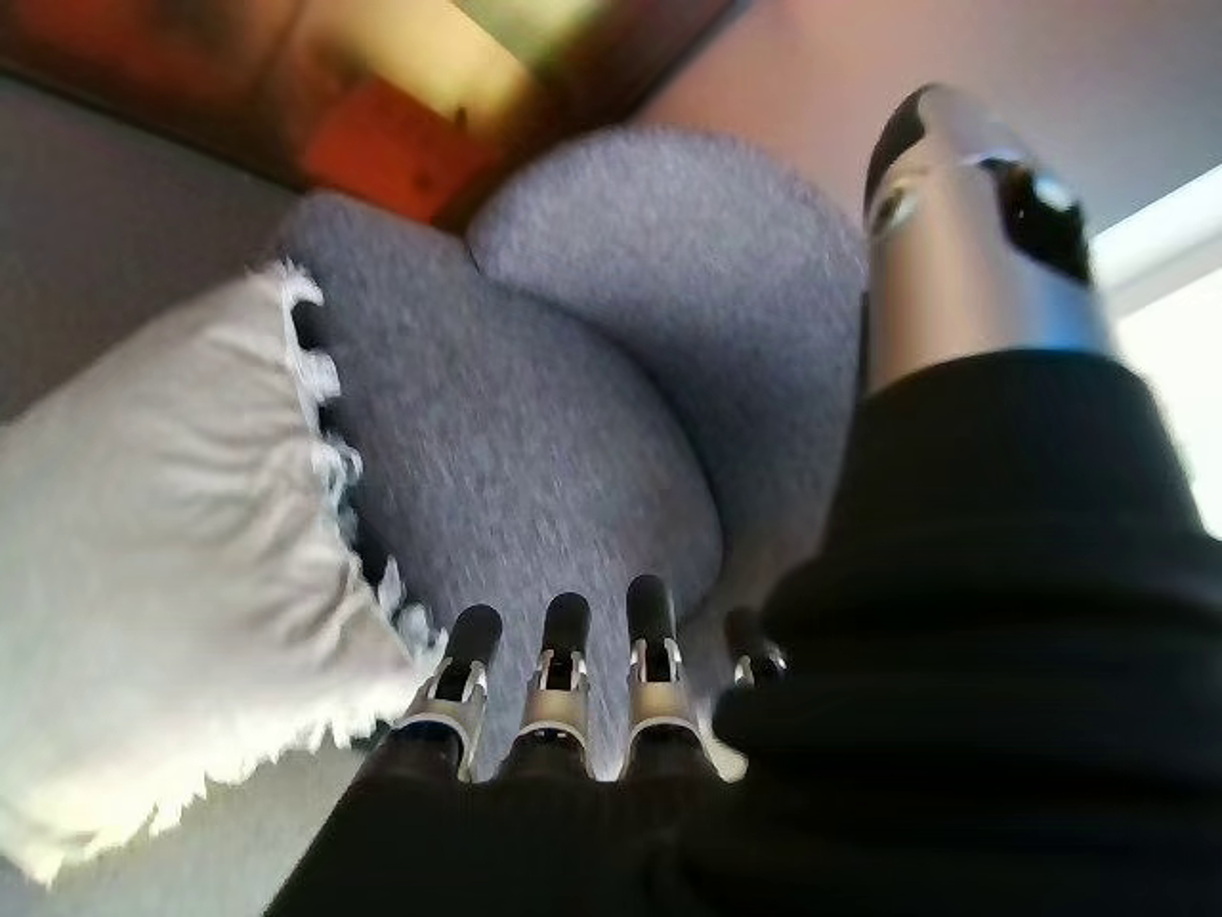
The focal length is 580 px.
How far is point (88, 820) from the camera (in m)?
0.430
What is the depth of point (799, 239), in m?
0.793
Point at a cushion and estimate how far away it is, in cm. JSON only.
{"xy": [193, 625], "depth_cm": 37.2}
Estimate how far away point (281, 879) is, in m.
0.576
